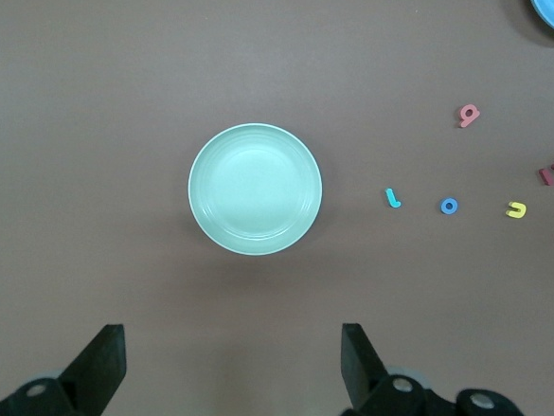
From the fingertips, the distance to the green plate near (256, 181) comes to 0.406 m.
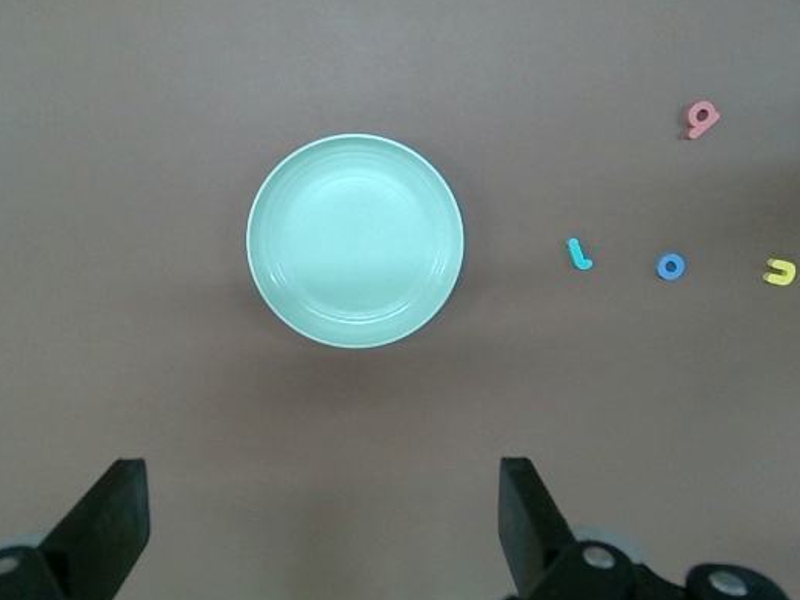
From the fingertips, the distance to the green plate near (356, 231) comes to 0.406 m.
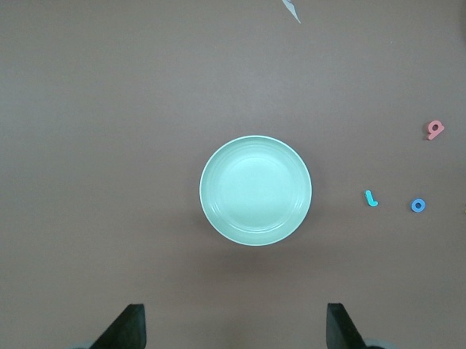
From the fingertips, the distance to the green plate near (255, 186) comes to 0.406 m.
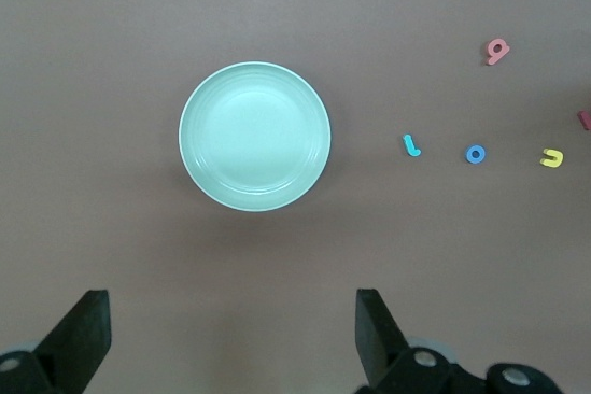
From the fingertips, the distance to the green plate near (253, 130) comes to 0.406 m.
